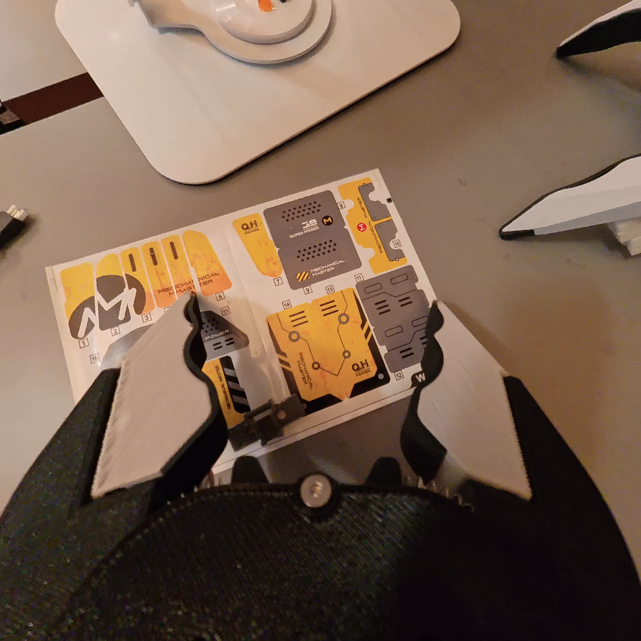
**Question:** When you look at this photo, can you tell me which of the two, pixel column 406, row 9 or pixel column 204, row 309, is positioned farther away from the camera that took it?
**Answer:** pixel column 406, row 9

**Question:** Is pixel column 452, row 493 farther from the camera than pixel column 45, row 149? Answer yes or no.
**Answer:** no

**Question:** Estimate the camera's range to pixel column 112, row 392.
**Answer:** approx. 3.2 inches

**Question:** I'd like the distance from the camera to pixel column 139, row 229.
**Answer:** approx. 5.9 inches

**Question:** Estimate how far from the lens pixel column 276, row 341 is.
**Answer:** approx. 5.6 inches

**Question:** Tell me the distance between pixel column 112, row 392 and pixel column 406, row 9.
**Answer:** approx. 10.9 inches

**Question:** Measure how far pixel column 452, row 493 and pixel column 204, row 309 are from each other.
**Answer:** approx. 5.1 inches

